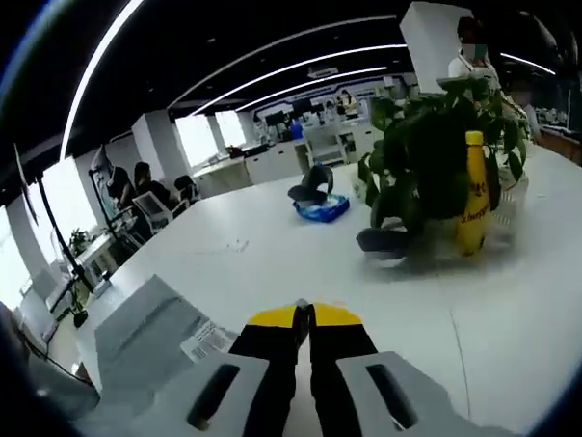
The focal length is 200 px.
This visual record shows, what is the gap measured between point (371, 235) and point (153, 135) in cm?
483.1

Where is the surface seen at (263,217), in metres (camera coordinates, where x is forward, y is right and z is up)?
(0.706, -0.095, 0.003)

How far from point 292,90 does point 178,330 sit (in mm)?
6789

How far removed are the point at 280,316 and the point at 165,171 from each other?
4.706 metres

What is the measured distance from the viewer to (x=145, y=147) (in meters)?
3.530

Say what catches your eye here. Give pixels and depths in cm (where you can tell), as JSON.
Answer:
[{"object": "white table", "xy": [518, 307]}, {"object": "yellow bottle", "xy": [471, 196], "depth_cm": 21.0}, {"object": "potted plant", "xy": [427, 167], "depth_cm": 24.8}]

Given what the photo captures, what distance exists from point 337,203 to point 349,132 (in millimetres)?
2233

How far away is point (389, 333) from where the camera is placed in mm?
221

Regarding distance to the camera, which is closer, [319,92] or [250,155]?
[250,155]

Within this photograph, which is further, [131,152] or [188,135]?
[188,135]

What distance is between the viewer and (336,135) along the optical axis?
2.494m

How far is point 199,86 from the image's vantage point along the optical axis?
372.4cm

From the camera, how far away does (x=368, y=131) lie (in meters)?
2.270

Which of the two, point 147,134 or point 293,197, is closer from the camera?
point 293,197

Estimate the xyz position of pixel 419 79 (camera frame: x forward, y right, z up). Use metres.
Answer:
(2.317, 2.146, 2.336)

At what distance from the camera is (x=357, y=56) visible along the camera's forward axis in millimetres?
4237

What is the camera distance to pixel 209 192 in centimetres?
337.9

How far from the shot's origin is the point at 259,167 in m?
2.872
